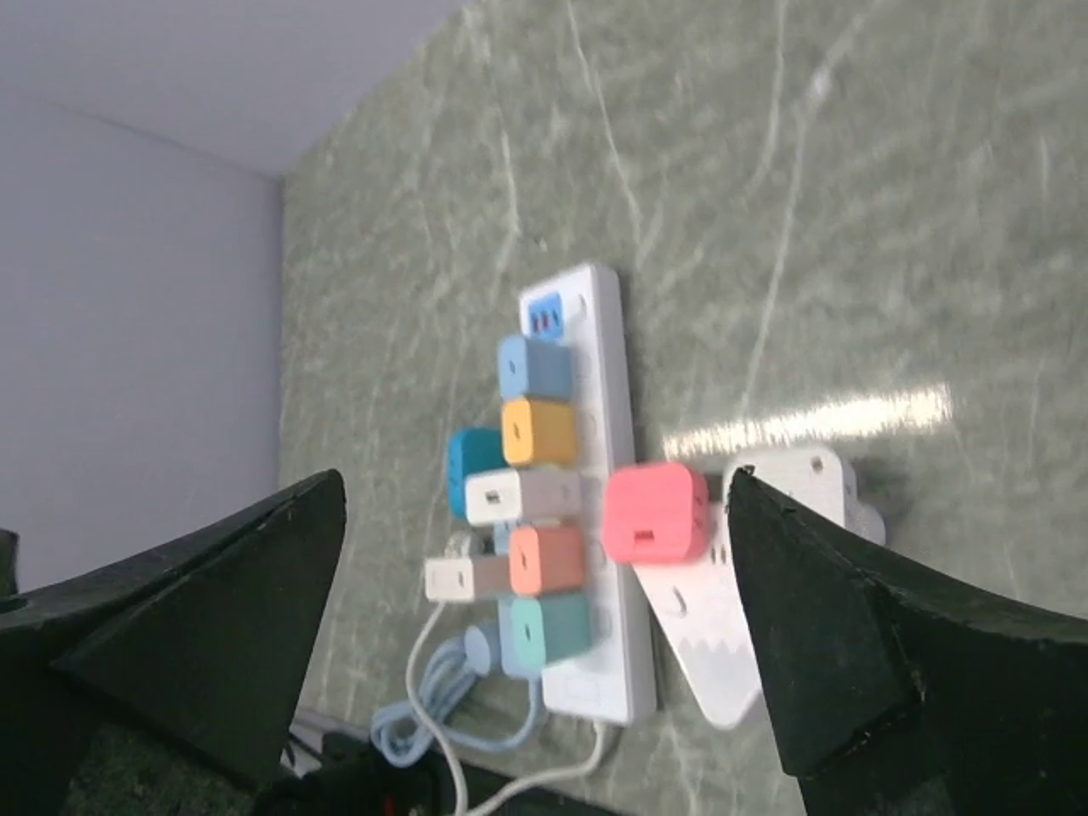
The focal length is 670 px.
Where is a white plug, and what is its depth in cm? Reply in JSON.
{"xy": [534, 493], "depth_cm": 41.9}
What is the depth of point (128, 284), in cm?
82.4
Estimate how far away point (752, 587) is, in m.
0.130
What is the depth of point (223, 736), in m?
0.097
